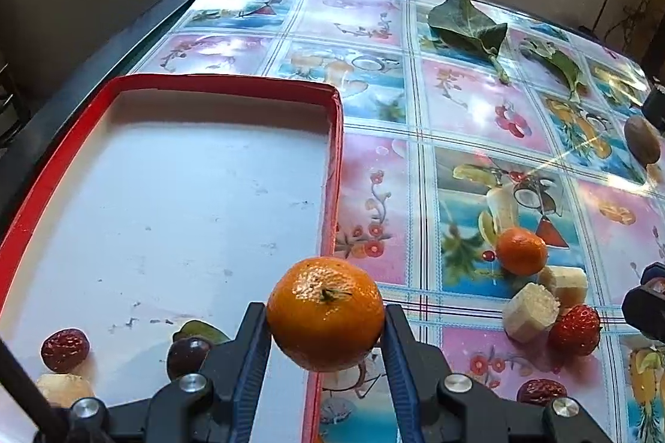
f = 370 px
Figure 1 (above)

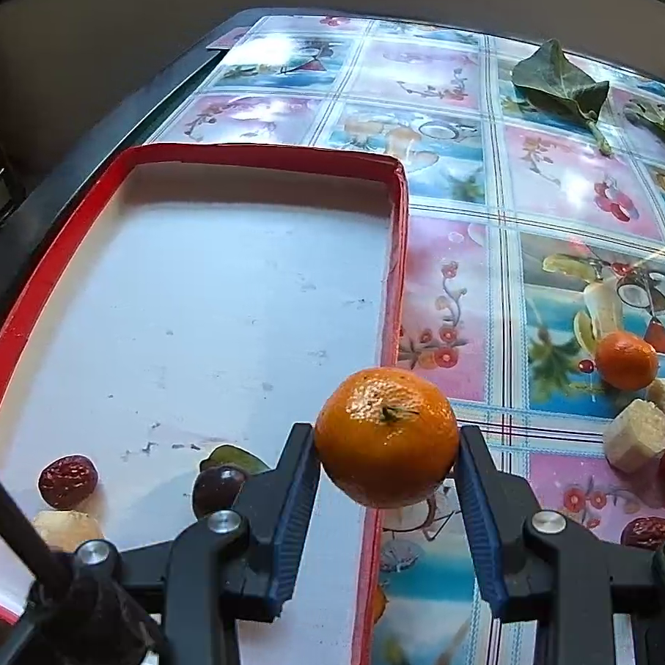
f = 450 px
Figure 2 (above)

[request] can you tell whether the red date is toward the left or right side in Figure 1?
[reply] Right
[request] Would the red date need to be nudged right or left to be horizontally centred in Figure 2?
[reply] Left
